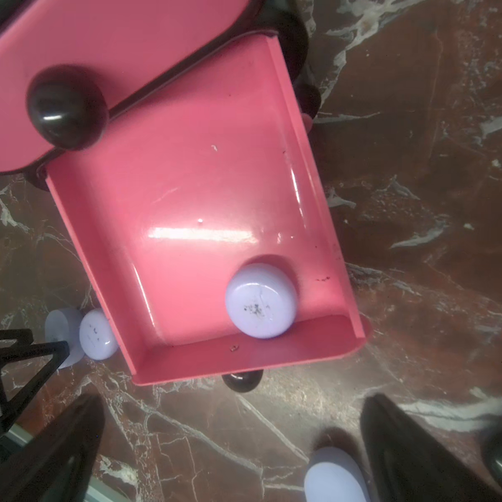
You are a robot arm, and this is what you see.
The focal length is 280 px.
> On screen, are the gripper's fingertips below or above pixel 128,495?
The gripper's fingertips appear above pixel 128,495 in the photo.
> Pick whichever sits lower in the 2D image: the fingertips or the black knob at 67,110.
In the 2D image, the fingertips appear lower than the black knob at 67,110.
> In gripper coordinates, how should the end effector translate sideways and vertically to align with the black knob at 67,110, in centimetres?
It's 6.5 cm to the left and 8.3 cm up.
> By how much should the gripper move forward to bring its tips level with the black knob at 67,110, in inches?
About 2.4 in.
